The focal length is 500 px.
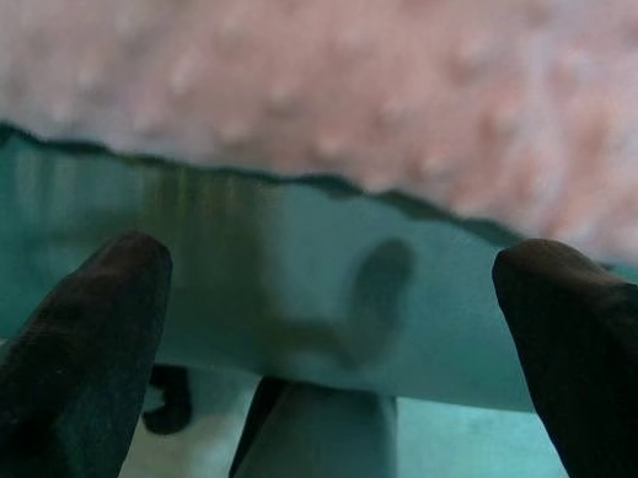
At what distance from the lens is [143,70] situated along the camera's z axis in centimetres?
11.7

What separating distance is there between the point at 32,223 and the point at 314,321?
12.4 cm

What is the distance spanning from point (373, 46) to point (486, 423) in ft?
2.040

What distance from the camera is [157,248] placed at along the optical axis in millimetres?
94

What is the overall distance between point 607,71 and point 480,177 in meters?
0.035

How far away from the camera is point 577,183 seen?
129 mm

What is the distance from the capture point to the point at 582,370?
0.077 meters

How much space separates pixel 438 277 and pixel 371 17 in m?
0.099

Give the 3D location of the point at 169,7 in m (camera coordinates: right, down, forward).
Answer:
(-0.033, -0.050, 0.105)

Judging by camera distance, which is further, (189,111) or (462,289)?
(462,289)

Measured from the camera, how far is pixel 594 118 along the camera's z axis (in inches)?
4.70

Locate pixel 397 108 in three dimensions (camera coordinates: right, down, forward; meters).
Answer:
(0.018, -0.030, 0.116)

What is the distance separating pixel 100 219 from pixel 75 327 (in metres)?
0.142

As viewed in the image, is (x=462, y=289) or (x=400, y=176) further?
(x=462, y=289)

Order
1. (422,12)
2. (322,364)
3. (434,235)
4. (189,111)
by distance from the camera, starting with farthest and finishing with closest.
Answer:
(322,364) > (434,235) > (189,111) > (422,12)

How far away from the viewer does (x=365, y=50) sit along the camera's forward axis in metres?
0.107

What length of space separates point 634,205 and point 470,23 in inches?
2.64

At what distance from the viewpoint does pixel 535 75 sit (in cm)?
11.2

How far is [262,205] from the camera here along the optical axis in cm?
18.1

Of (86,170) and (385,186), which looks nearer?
(385,186)

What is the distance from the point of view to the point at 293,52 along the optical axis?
0.357ft

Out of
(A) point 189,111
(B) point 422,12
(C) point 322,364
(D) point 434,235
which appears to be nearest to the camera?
(B) point 422,12

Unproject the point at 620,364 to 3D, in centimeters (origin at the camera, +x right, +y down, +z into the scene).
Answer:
(3.9, 1.6, 6.7)
